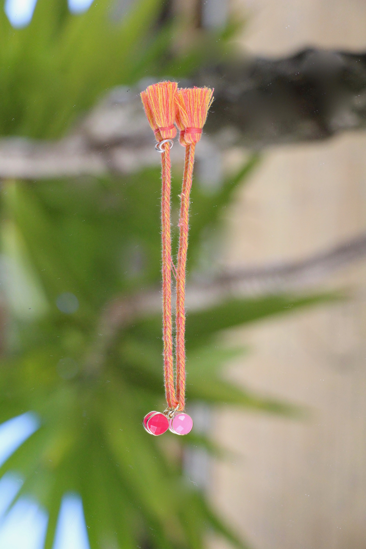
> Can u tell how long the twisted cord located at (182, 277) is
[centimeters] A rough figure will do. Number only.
9
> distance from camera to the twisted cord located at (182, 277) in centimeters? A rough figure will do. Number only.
19
